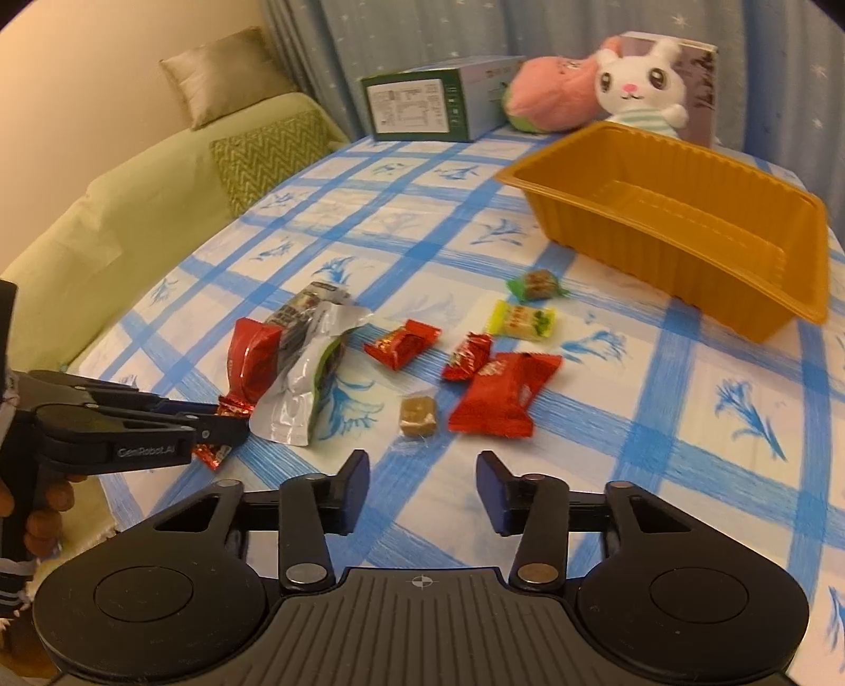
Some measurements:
If this photo were cropped to just its right half, would most of the white rabbit plush survive the crop?
(A) yes (B) no
(A)
To push the white rabbit plush away from the red packet at pixel (x=403, y=344), which side of the white rabbit plush does my hand go on, left or right, from the camera's view?
(A) left (B) right
(A)
For a person standing where the camera is and facing the same way, which hand, left or right, is farther from the orange plastic tray at pixel (x=720, y=234)?
(A) left (B) right
(A)
Is it true that the zigzag cushion at pixel (x=253, y=160) is anywhere but the left half of the image?
(A) no (B) yes
(A)
If this photo were rotated 180 degrees, which would then sit nearer the top edge, the white rabbit plush or the red packet at pixel (x=403, y=344)?
(A) the red packet (B) the white rabbit plush
(A)
